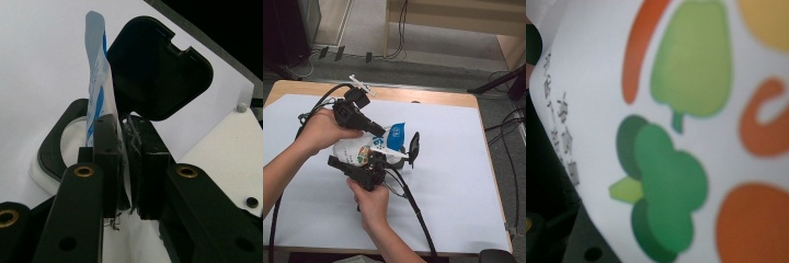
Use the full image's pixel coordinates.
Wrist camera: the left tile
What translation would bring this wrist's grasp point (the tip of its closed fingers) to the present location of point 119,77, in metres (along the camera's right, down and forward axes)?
(-0.003, -0.051, 0.081)

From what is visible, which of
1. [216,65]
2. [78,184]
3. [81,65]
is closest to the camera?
[78,184]

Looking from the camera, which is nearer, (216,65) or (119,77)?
(119,77)

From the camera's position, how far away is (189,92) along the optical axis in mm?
186

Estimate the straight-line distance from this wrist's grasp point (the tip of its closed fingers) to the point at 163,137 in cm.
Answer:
23.1

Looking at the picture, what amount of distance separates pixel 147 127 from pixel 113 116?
2.2cm

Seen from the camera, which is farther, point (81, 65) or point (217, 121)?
point (217, 121)

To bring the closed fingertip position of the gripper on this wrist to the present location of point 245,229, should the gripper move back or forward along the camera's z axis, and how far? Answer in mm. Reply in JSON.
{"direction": "back", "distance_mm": 56}

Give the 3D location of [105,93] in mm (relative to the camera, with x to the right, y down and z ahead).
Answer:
(-14, -19, 121)

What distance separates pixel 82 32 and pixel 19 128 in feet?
0.57

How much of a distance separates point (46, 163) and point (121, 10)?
0.31 meters

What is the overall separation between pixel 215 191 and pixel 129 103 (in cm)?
14.9

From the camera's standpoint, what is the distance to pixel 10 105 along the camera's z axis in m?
0.25

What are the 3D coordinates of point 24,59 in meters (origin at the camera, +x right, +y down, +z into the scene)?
(-0.131, -0.088, 0.274)

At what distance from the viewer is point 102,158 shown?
0.08 meters

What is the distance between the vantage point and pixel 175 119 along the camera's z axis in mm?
362

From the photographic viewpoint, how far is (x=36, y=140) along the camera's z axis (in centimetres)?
25.0

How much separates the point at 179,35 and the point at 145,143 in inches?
15.46

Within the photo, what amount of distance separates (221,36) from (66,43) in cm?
43.6

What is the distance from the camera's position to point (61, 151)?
181 millimetres

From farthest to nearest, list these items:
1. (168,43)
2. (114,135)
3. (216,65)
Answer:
(216,65) > (168,43) > (114,135)

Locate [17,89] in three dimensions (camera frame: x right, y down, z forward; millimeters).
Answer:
(-132, -49, 257)

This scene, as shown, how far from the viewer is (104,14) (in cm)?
36.4

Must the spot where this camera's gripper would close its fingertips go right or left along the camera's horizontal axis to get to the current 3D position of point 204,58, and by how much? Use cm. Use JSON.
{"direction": "right", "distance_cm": 5.5}

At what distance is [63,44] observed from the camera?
309 millimetres

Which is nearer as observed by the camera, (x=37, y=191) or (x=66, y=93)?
(x=37, y=191)

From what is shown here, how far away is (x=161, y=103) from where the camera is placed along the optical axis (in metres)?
0.20
